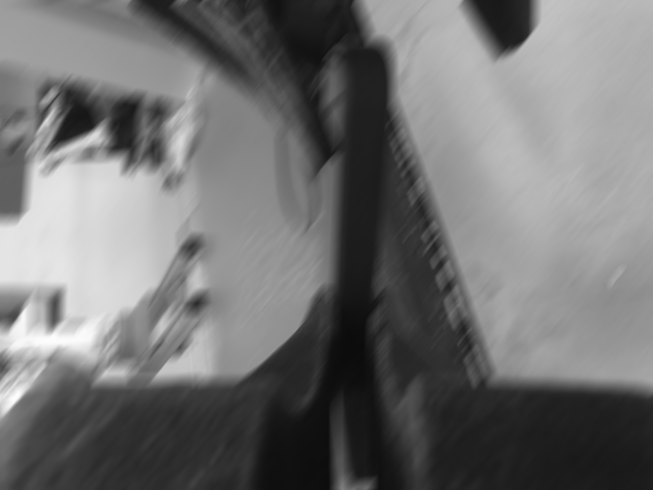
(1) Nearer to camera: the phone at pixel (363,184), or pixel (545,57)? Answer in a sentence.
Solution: From the camera's viewpoint, the closer of the phone at pixel (363,184) and pixel (545,57) is the phone at pixel (363,184).
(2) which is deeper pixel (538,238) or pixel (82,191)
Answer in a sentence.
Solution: Between pixel (538,238) and pixel (82,191), the one lying at greater depth is pixel (82,191).
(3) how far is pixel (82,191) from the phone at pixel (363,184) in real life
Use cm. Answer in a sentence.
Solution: distance from the phone at pixel (363,184) to pixel (82,191) is roughly 293.7 centimeters
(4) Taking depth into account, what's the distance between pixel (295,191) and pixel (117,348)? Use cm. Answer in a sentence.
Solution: The 3D distance between pixel (295,191) and pixel (117,348) comes to 60.3 centimeters.
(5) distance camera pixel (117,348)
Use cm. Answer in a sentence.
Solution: The image puts pixel (117,348) at a depth of 89.5 centimeters.
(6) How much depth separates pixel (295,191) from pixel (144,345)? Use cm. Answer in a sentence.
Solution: Pixel (144,345) is farther from the camera than pixel (295,191) by 39.0 centimeters.
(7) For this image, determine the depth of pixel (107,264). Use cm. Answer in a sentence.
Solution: The scene depth at pixel (107,264) is 258.1 centimeters.
